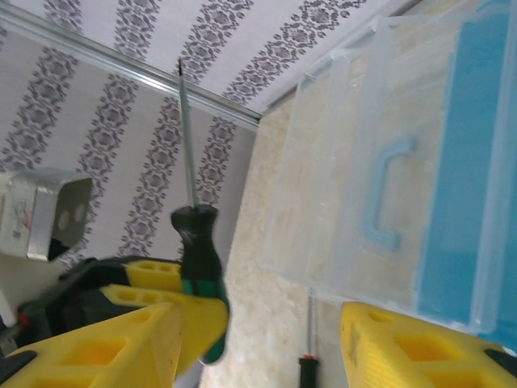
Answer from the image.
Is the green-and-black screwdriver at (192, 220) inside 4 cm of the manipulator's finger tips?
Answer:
Nope
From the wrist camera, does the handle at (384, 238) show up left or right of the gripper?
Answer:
Right
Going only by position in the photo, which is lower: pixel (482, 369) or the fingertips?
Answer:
Pixel (482, 369)
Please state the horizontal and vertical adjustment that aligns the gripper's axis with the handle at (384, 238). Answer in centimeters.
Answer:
14.3 cm to the right, 12.6 cm down
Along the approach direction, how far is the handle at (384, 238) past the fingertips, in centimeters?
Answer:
Around 23.3 cm
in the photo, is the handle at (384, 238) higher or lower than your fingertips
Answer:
Higher
